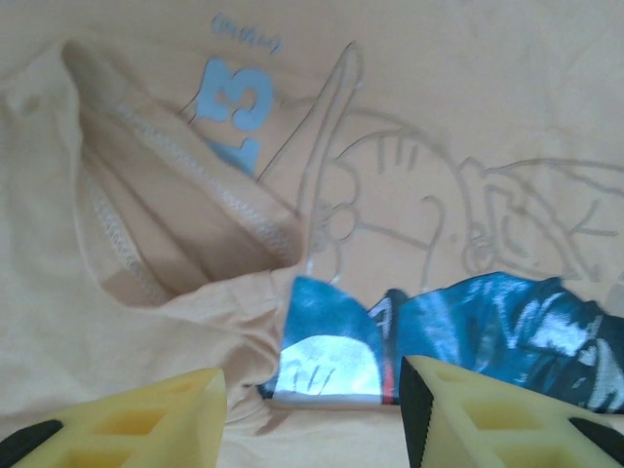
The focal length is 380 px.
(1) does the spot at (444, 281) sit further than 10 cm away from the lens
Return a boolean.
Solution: True
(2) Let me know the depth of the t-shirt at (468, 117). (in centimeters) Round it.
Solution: I'd estimate 17 cm.
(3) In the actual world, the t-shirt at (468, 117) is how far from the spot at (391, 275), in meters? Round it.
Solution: About 0.08 m.
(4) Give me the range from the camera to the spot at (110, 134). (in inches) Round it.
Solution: I'd say 6 in.
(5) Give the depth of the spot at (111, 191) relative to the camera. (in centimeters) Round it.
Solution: I'd say 15 cm.
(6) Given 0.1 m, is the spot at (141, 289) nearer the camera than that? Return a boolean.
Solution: False
